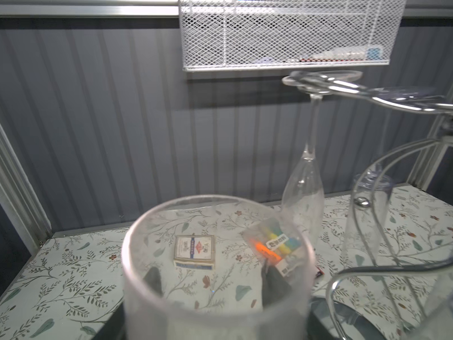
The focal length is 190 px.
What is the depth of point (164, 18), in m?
0.38
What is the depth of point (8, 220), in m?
0.45
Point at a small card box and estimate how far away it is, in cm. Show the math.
Pixel: (194, 248)
Edges: (174, 252), (214, 252)
Size in the image = 214 − 174 = 40 px
True size ≈ 2.4 cm
Depth = focal length × true size ÷ size in the image = 190 × 2.4 ÷ 40 = 11.4 cm
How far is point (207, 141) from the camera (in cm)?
50.4
